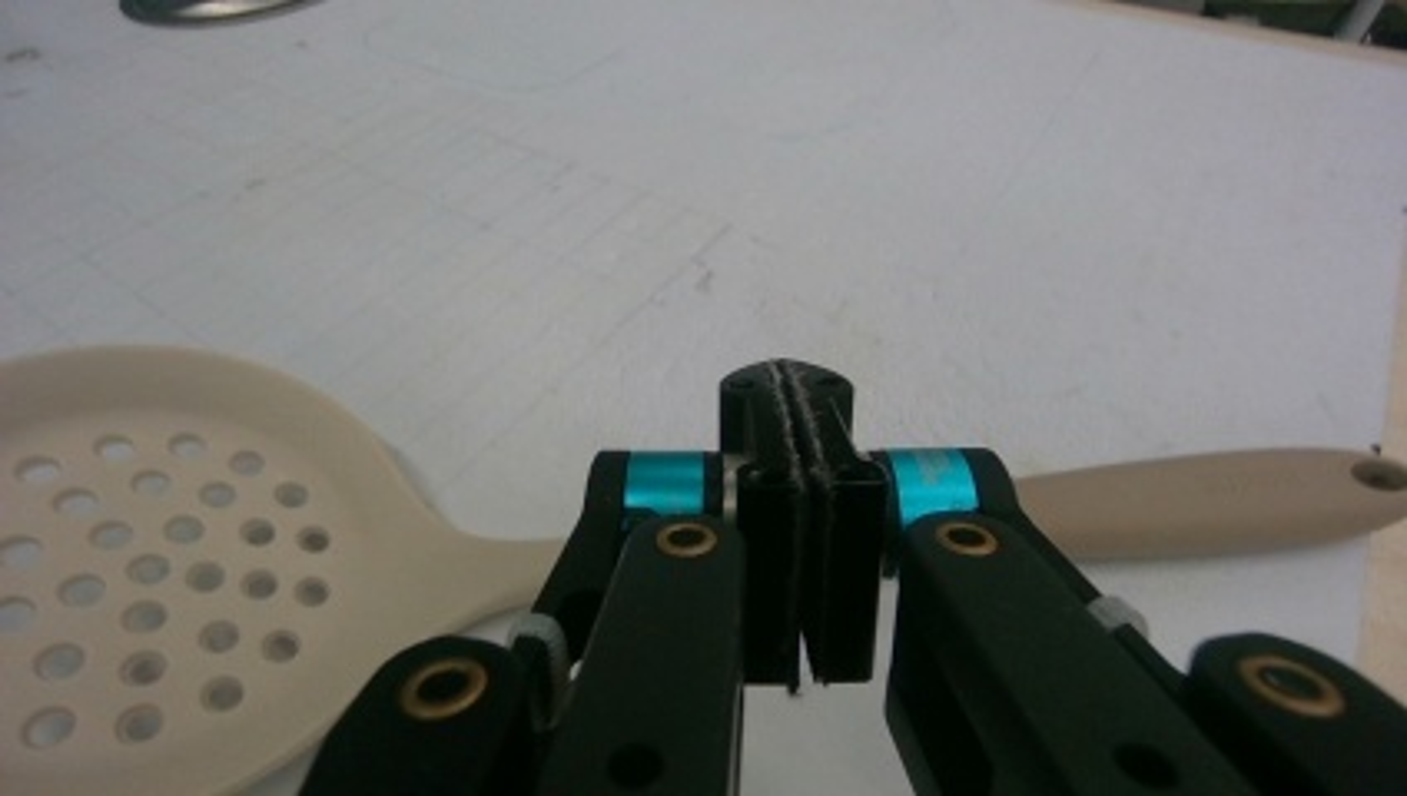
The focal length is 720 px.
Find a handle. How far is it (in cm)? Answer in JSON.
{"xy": [1196, 499], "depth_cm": 15.9}
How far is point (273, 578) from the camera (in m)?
0.161
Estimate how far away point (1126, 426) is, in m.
0.194
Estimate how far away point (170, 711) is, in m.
0.139
